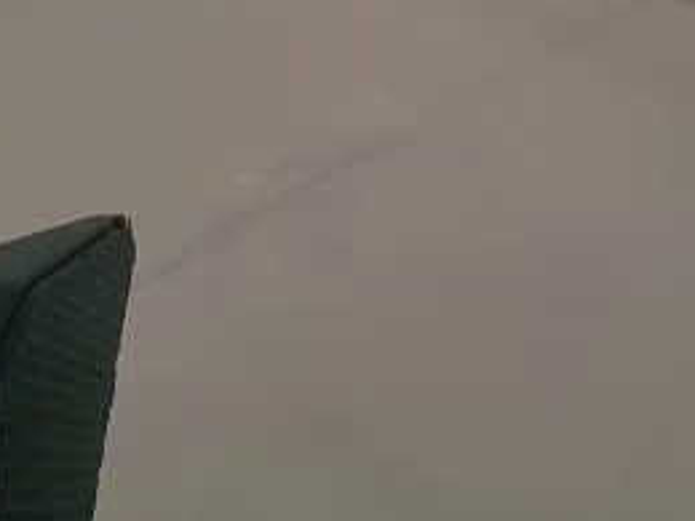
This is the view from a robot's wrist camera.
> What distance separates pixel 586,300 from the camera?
around 28.0 cm
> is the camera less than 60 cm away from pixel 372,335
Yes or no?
yes
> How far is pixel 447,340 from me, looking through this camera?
around 26.3 cm
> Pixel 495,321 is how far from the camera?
around 27.0 cm
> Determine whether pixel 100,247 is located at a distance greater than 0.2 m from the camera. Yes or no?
no
